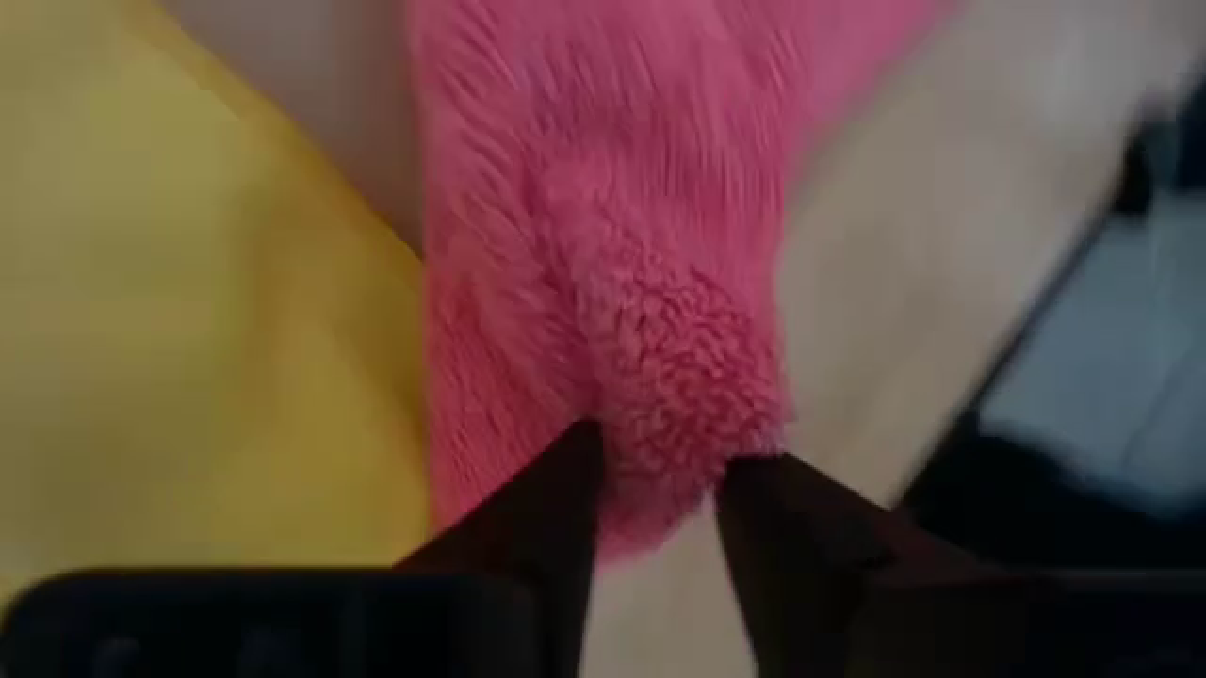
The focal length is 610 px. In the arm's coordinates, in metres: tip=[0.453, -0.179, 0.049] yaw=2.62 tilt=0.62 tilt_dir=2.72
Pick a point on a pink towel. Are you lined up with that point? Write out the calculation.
Pink towel: pixel (626, 115)
Where the gripper would land if it went straight down: (535, 377)
Error right in the image ≈ 0.008 m
Error up in the image ≈ 0.058 m
Image right, in the arm's axes = (cos(yaw), sin(yaw)) = (cos(2.62), sin(2.62)) = (-0.867, 0.498)
Image up, in the arm's axes = (-sin(yaw), cos(yaw)) = (-0.498, -0.867)
Move = error right · image right + error up · image up = 0.008 · (-0.867, 0.498) + 0.058 · (-0.498, -0.867) = (-0.036, -0.046) m
Target = tip + move = (0.453, -0.179) + (-0.036, -0.046) = (0.417, -0.225) m
Length of the move = √((-0.036)² + (-0.046)²) = 0.058 m
Lined up (within 0.02 m)? 0.058 ≥ 0.02, so no
